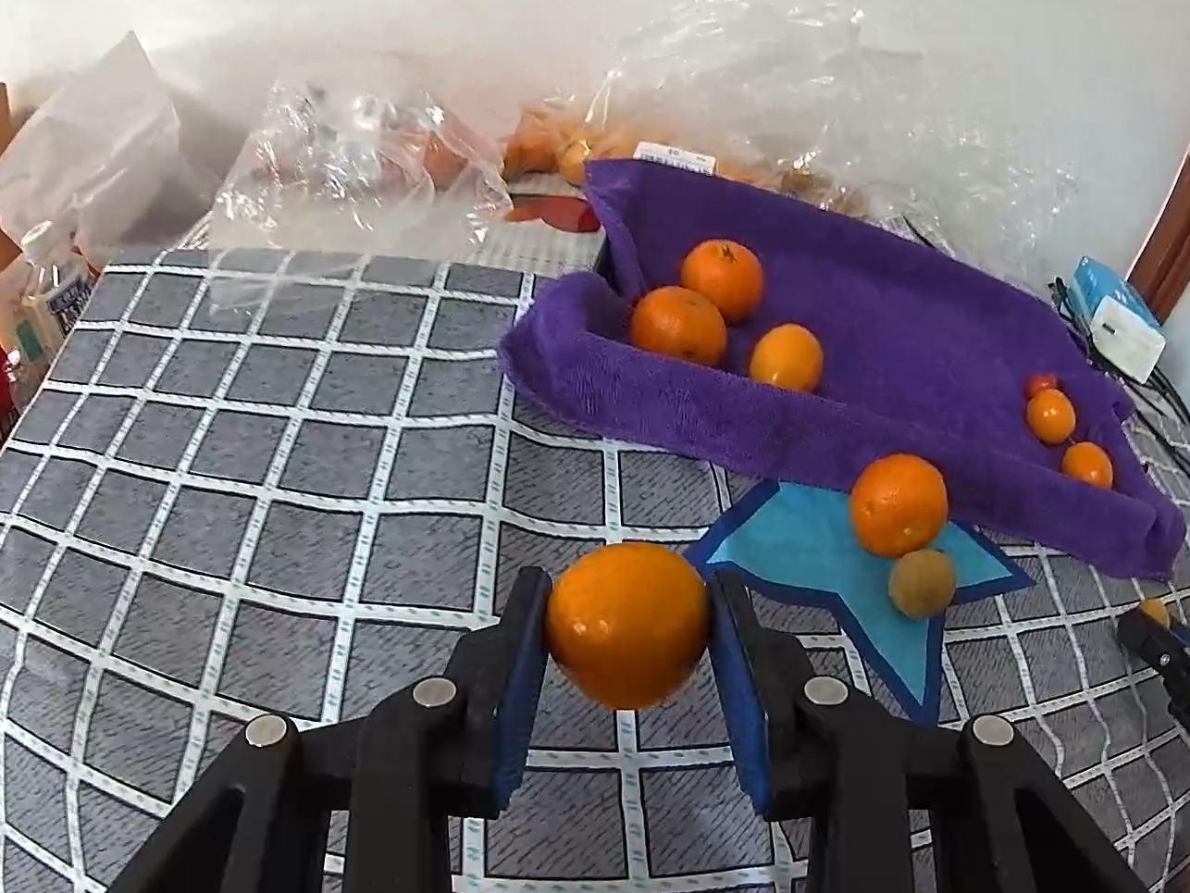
Range to the blue star? Tell me briefly. 19.9 cm.
Range to the orange? Tell me briefly. 9.7 cm.
Range to the purple towel? Tell me briefly. 32.0 cm.
Looking at the orange, how wide is it? Tell me briefly. I'd say 3.2 cm.
